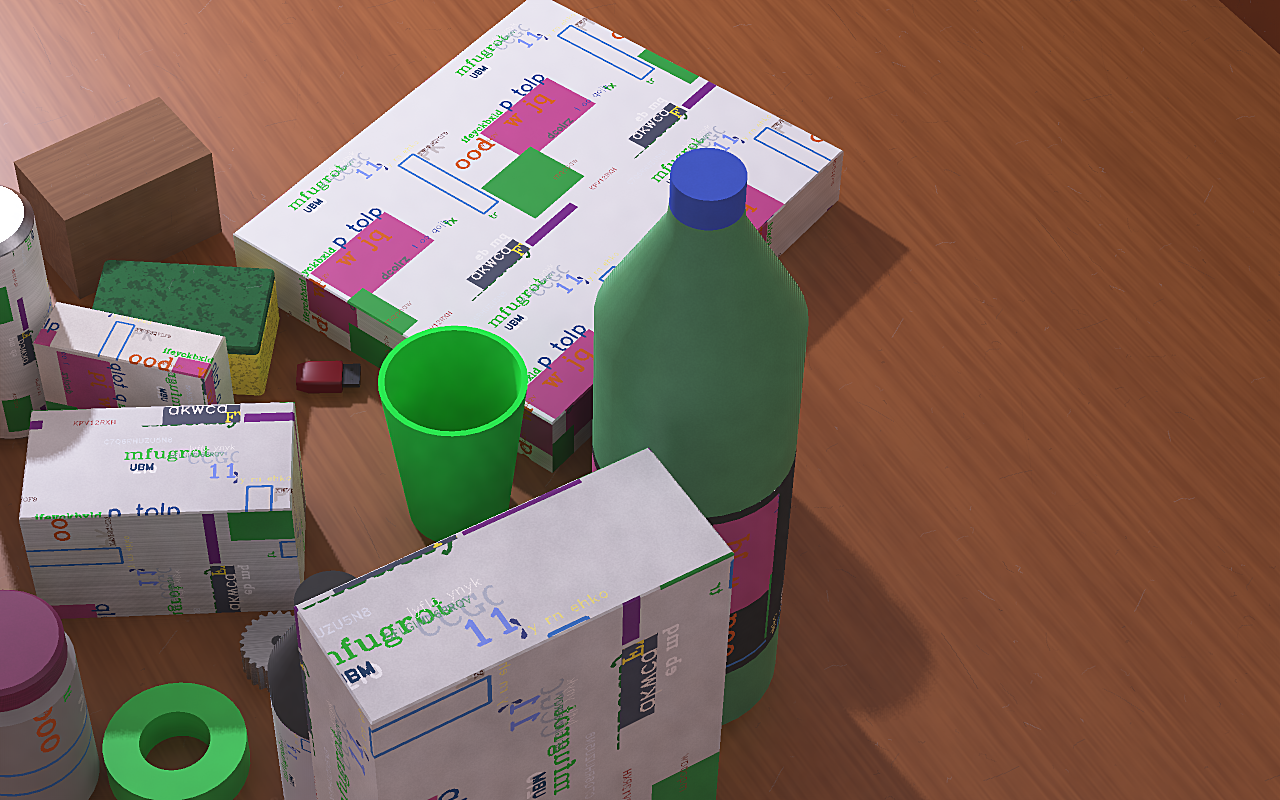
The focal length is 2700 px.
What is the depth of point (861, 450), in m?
1.37
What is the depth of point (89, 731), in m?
1.20
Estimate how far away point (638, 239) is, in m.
1.41
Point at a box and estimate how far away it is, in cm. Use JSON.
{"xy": [520, 202], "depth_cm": 142.7}
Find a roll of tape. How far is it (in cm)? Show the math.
Location: (170, 720)
Edge pixels: (103, 741), (247, 741)
Span in pixels = 247 - 103 = 144 px
Actual span: about 6.5 cm
Depth = focal length * actual span / span in pixels = 2700 * 6.5 / 144 = 121.9 cm
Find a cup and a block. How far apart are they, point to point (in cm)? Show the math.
Cup: at (454, 398), depth: about 131.7 cm
Block: at (120, 194), depth: about 139.6 cm
Offset across the image: about 20.7 cm
Depth offset = 139.6 - 131.7 = 7.9 cm
Total distance = sqrt(offset across the image^2 + depth offset^2) = sqrt(20.7^2 + 7.9^2) = 22.2 cm
